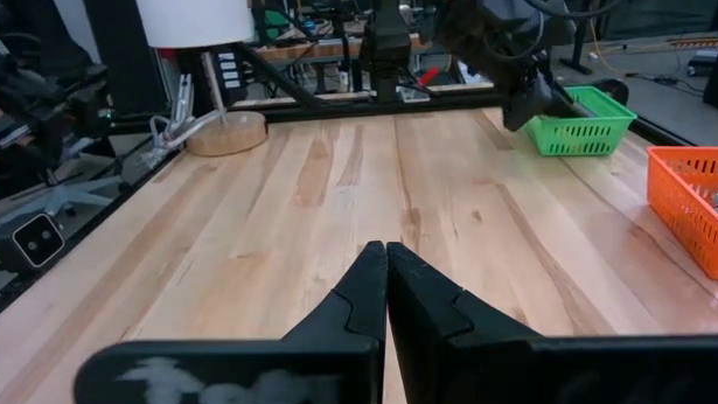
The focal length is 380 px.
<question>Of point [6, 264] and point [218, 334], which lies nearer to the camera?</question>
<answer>The closer one is point [218, 334].</answer>
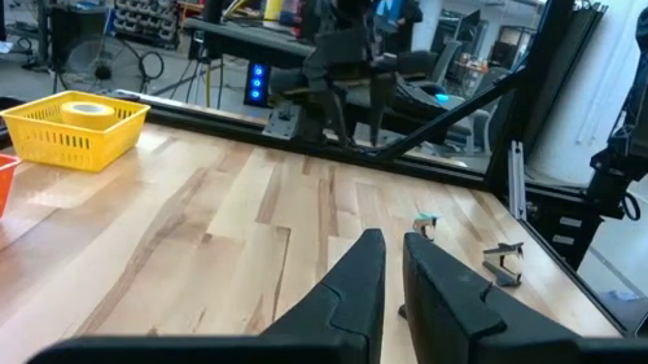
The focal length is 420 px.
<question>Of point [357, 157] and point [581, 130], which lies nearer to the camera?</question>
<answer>The closer one is point [357, 157].</answer>
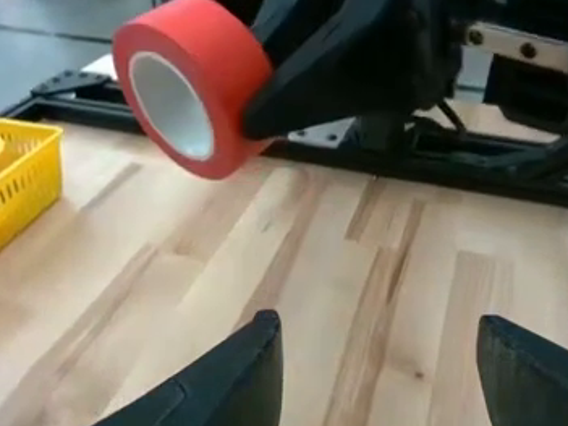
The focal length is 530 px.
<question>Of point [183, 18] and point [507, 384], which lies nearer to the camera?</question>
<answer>The closer one is point [507, 384].</answer>
